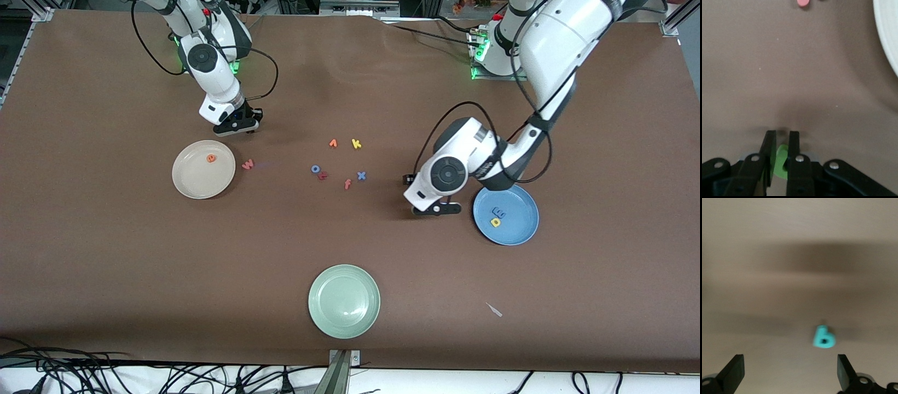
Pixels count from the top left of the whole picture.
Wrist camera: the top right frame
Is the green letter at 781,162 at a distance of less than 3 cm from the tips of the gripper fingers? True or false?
true
